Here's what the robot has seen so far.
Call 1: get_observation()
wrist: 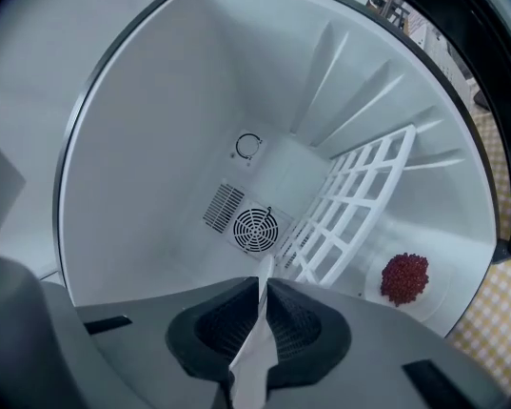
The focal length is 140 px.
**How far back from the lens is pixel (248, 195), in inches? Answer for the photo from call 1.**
Approx. 10.3in

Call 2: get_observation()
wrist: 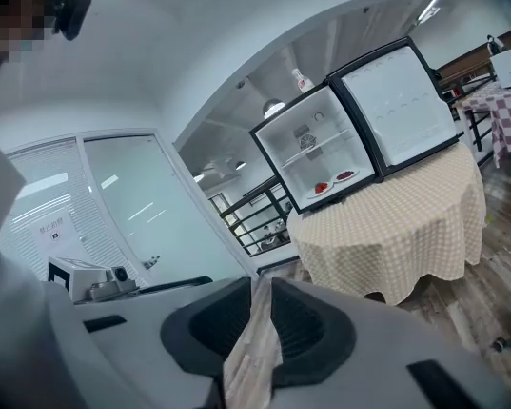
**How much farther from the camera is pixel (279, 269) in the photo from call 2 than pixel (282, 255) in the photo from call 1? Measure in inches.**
59.7in

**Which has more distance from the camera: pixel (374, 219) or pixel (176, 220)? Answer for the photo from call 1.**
Pixel (176, 220)

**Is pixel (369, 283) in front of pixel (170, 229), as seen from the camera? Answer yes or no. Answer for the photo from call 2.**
Yes

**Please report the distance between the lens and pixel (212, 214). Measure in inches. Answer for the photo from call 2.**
Approx. 69.7in

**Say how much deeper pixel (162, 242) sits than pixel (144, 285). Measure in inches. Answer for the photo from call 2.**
Approx. 13.8in

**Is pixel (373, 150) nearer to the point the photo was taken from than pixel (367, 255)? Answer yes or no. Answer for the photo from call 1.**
Yes

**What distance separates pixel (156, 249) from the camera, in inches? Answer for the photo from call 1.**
Approx. 8.9in

